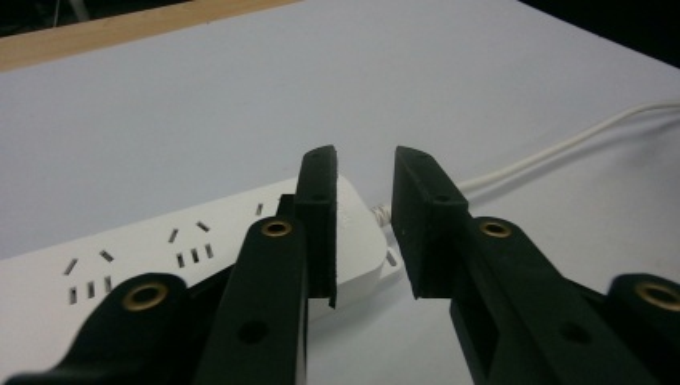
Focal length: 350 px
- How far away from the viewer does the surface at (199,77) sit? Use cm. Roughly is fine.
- 30 cm
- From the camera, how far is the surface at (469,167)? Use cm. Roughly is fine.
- 26 cm
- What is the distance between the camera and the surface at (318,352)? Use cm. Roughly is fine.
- 17 cm
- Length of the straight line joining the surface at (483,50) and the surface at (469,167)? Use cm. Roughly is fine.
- 20 cm
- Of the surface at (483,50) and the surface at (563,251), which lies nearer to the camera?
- the surface at (563,251)
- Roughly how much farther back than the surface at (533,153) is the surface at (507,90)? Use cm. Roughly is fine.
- 6 cm
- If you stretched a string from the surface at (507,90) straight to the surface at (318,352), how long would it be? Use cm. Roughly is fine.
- 30 cm
